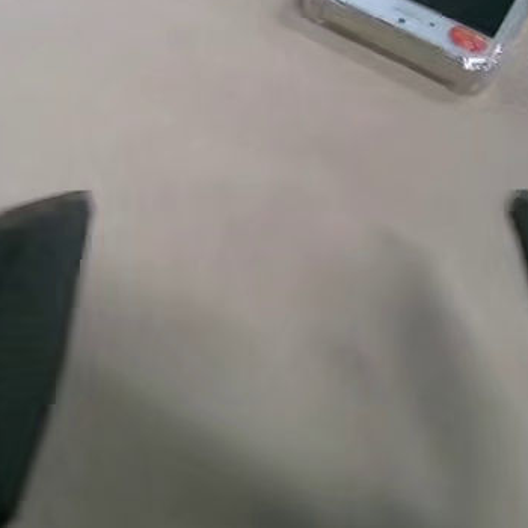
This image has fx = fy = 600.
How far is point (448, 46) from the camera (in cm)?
16.6
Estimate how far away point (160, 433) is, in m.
0.09
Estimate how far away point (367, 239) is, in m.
0.12
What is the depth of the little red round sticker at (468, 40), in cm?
16.5
